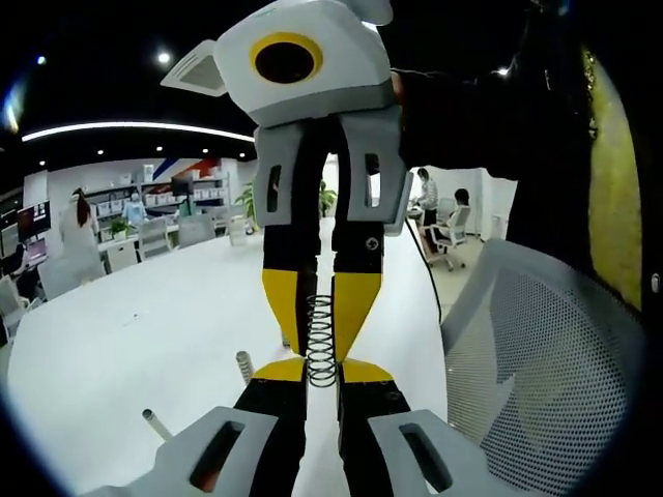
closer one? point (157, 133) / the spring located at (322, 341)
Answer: Going with the spring located at (322, 341).
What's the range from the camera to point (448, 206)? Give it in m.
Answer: It's roughly 3.185m from the lens.
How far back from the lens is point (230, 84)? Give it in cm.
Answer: Point (230, 84) sits about 7.1cm away.
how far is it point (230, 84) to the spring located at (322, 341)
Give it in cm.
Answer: Around 13.5cm, point to point.
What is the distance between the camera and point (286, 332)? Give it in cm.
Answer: It's roughly 10.7cm from the lens.
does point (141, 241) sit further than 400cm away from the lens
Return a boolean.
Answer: false
